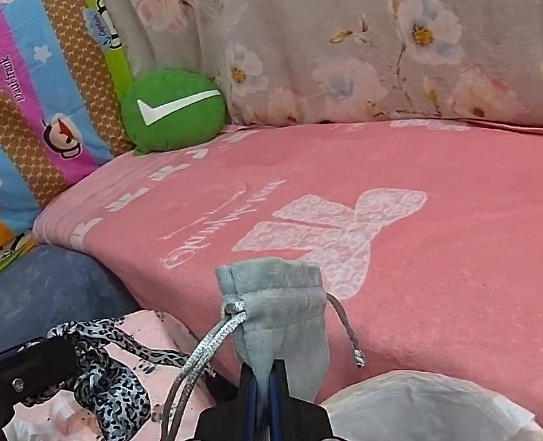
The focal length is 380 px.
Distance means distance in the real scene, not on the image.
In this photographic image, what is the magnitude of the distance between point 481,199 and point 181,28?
1035 mm

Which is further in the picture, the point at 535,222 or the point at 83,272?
the point at 83,272

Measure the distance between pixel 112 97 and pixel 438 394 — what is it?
1250 millimetres

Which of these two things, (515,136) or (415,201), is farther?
(515,136)

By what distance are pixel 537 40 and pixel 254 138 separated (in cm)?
78.0

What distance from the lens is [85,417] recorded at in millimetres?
361

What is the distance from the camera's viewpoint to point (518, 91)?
67.4 centimetres

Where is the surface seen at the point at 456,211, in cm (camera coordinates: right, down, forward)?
(26.3, -2.1, 50.2)

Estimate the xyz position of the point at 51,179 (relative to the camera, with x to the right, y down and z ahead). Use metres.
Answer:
(-0.657, -0.148, 1.013)

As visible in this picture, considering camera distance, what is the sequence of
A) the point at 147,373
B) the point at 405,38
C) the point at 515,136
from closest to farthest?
the point at 147,373
the point at 515,136
the point at 405,38

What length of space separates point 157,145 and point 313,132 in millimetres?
528

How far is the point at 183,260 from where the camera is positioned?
1.831 feet

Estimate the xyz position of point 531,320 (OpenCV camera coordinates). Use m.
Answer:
(0.259, 0.087, 0.303)

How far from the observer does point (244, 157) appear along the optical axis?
926 mm

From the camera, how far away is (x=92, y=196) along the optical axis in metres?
0.98

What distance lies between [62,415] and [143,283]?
304 mm

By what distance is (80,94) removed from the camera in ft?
3.46

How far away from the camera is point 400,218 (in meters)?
0.52

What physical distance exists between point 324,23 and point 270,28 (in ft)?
0.55

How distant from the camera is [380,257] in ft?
1.48

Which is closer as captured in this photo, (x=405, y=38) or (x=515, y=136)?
(x=515, y=136)

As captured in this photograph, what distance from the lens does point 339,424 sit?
1.017 feet

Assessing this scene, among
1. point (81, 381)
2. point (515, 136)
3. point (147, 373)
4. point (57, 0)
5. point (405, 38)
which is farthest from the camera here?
point (57, 0)
